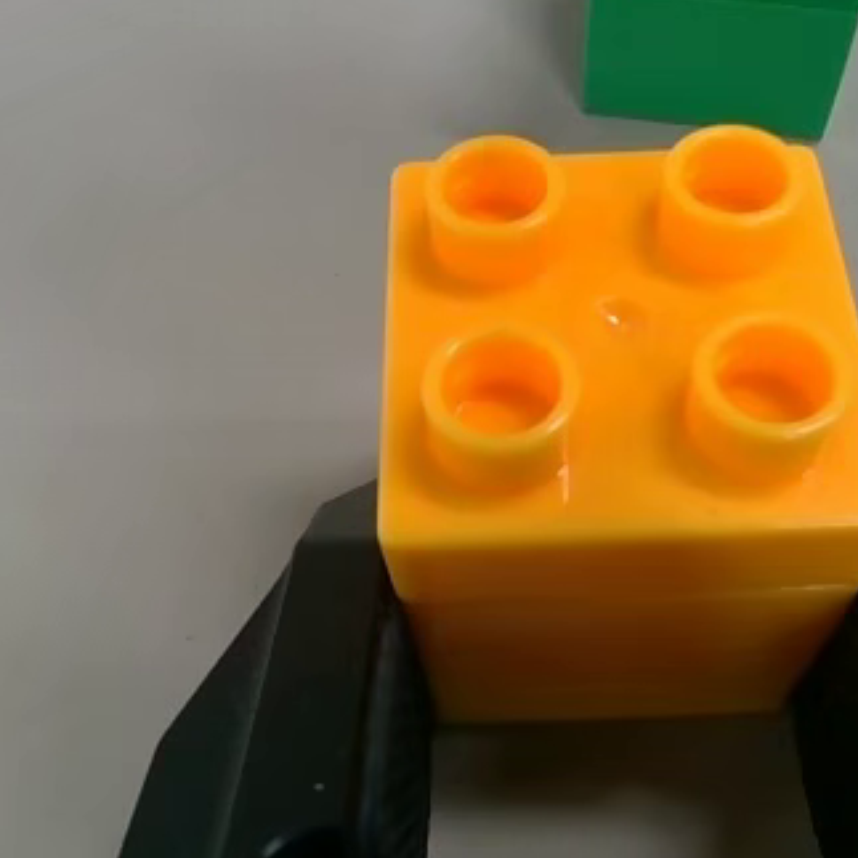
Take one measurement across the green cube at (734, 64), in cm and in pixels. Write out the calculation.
Actual size: about 3.1 cm
Edges: (587, 49), (840, 76)
Size in the image = sqrt((840 - 587)^2 + (76 - 49)^2) = 254 px
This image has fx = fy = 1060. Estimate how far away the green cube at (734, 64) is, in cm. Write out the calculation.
Distance = focal length * actual size / size in the image = 1060 * 3.1 / 254 = 12.9 cm
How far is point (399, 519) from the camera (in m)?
0.068
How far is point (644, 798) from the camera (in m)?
0.086
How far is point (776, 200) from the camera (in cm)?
7.8
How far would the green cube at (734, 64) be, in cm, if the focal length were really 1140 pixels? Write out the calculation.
Distance = focal length * actual size / size in the image = 1140 * 3.1 / 254 = 13.9 cm
